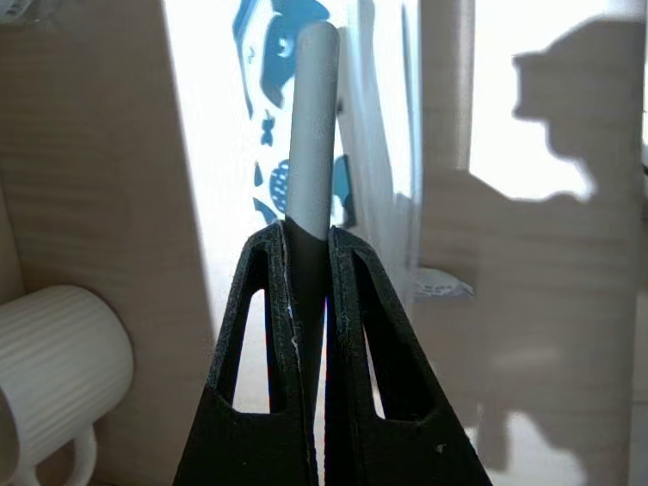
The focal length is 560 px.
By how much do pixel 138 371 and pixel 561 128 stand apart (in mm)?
272

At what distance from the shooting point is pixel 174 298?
32.3cm

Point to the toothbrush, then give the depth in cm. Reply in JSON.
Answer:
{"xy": [313, 119], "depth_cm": 12.4}

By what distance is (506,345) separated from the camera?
0.870 feet

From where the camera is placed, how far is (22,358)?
27.2 centimetres

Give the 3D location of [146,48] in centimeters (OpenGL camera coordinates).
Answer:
(-9.3, 10.2, -28.9)

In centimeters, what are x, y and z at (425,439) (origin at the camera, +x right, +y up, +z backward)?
(1.5, -2.9, -8.3)

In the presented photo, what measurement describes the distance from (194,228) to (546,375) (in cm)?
19.0

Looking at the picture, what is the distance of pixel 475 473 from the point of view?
7.9 cm

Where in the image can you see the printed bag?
(266, 41)

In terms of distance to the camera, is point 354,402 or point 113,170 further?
point 113,170

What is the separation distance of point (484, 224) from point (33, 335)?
0.777 feet

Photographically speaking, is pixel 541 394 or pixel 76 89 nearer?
pixel 541 394

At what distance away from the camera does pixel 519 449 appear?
27.5 cm

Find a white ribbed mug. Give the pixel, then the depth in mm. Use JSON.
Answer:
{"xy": [16, 384], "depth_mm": 262}

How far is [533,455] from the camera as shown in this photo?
0.899ft

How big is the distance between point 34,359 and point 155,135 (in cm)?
13.7

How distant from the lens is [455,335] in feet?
0.889

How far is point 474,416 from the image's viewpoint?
27.8cm

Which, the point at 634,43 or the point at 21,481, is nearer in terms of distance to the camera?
the point at 634,43
